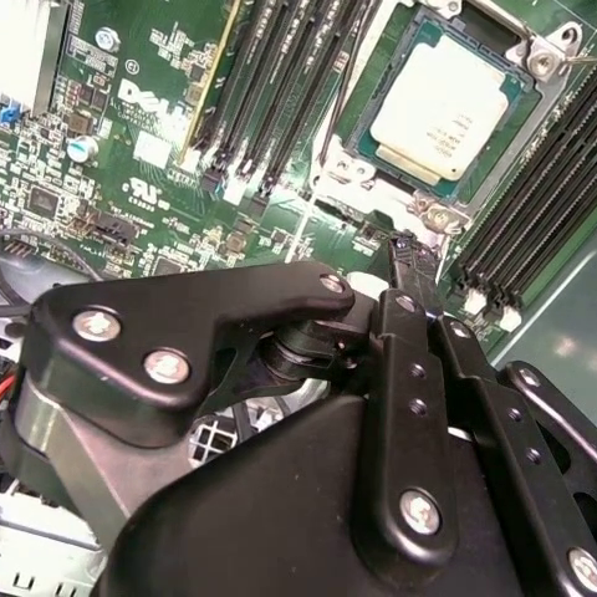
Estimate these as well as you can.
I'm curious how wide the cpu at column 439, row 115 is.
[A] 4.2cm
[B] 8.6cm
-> A
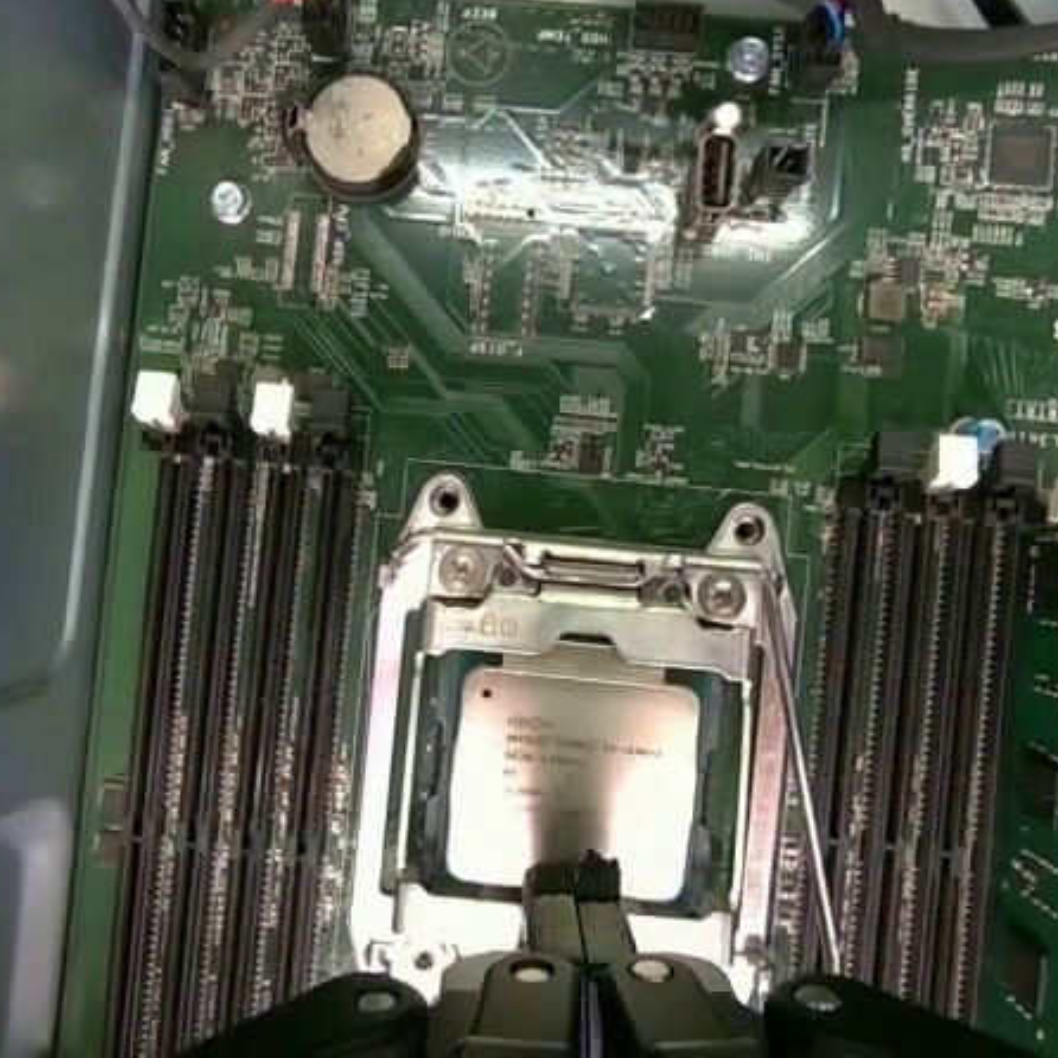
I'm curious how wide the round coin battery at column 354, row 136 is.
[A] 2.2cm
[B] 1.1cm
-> A
